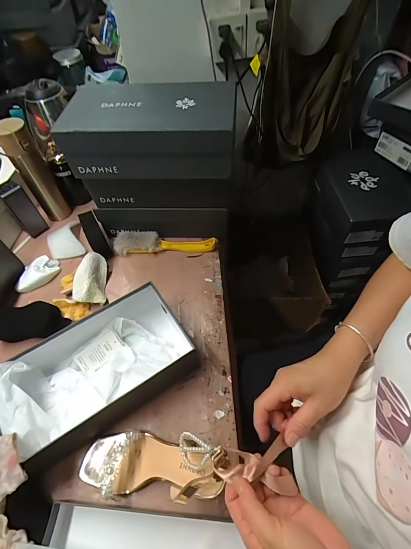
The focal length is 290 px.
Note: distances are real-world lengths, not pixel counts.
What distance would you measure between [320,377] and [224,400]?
21.0 centimetres

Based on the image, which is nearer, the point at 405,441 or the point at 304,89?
the point at 405,441

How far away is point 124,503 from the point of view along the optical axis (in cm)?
42.2

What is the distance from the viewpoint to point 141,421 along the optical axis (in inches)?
19.21

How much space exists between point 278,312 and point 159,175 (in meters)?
0.634

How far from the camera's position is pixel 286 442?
331mm

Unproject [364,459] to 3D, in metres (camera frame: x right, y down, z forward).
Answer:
(0.159, 0.185, 0.292)

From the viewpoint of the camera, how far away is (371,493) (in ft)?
0.902

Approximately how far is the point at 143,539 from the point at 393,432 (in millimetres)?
363

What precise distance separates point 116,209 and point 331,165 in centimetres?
65.7

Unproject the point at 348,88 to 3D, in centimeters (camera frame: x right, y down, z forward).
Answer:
(37.2, -48.4, 75.9)

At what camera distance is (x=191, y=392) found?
0.503m

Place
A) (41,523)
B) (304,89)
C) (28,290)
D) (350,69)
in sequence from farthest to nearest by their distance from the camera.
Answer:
(304,89), (350,69), (28,290), (41,523)

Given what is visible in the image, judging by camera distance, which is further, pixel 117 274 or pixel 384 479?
pixel 117 274

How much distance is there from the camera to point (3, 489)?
1.184ft

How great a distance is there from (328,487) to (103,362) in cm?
38.7

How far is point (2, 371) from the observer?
447 mm

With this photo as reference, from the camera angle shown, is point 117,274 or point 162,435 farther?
point 117,274

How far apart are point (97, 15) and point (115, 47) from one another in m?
0.675

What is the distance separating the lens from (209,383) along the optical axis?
0.510m

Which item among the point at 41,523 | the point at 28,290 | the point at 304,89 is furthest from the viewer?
the point at 304,89

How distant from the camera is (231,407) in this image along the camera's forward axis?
1.600 feet

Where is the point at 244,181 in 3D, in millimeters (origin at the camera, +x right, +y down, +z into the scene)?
(135, -323, 1014)
